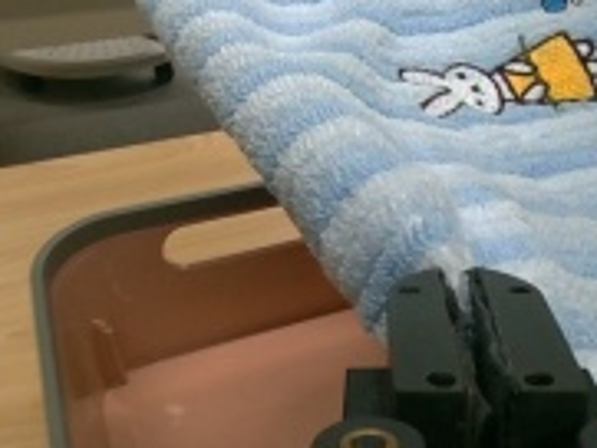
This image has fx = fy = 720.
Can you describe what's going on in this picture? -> A black gripper is holding a fluffy blue and white cloth with a cartoon rabbit on it. Beneath it, a pinkish bin with a grey rim and a handle slot rests on a light wooden surface. A greyish object sits on a dark floor in the background.
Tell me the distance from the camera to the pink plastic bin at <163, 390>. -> 35.7 cm
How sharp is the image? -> Fairly soft and slightly blurry.
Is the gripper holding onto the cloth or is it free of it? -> The gripper's jaws are pinching the cloth between them.
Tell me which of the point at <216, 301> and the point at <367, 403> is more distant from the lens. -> the point at <216, 301>
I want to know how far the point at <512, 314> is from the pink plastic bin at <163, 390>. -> 29.0 cm
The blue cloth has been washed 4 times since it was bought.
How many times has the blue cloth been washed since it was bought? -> The blue cloth has been washed 4 times since it was bought.
